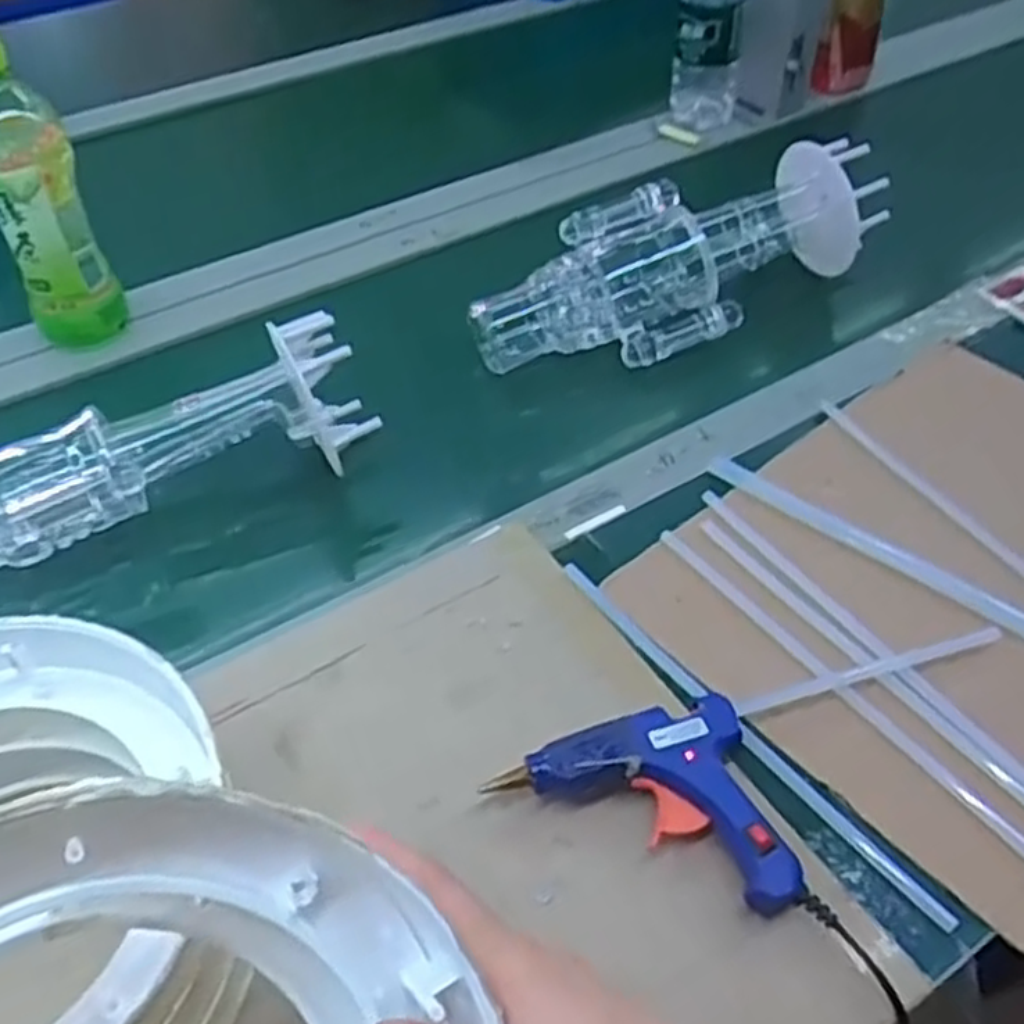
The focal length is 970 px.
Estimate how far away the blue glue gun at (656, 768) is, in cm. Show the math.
Endpoints: (701, 697), (789, 907)
Real size ≈ 10.7 cm
Size in the image = √((789 - 701)² + (907 - 697)²) = 228 px
Depth = focal length × real size / size in the image = 970 × 10.7 / 228 = 45.5 cm
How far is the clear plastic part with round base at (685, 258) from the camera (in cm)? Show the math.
Endpoints: (474, 341), (888, 186)
Real size ≈ 33.5 cm
Size in the image = √((888 - 474)² + (341 - 186)²) = 442 px
Depth = focal length × real size / size in the image = 970 × 33.5 / 442 = 73.5 cm
